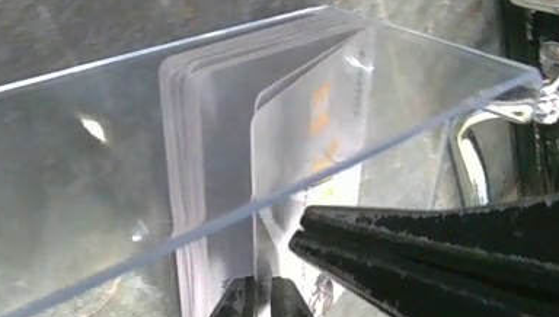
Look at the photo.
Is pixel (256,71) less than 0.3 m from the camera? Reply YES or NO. YES.
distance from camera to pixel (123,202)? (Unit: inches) About 6.0 in.
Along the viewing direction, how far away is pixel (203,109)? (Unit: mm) I'd say 153 mm.
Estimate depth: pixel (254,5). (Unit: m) Close to 0.157 m.
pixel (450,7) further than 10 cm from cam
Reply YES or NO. YES.
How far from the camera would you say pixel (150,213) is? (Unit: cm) The camera is 15.9 cm from pixel (150,213).
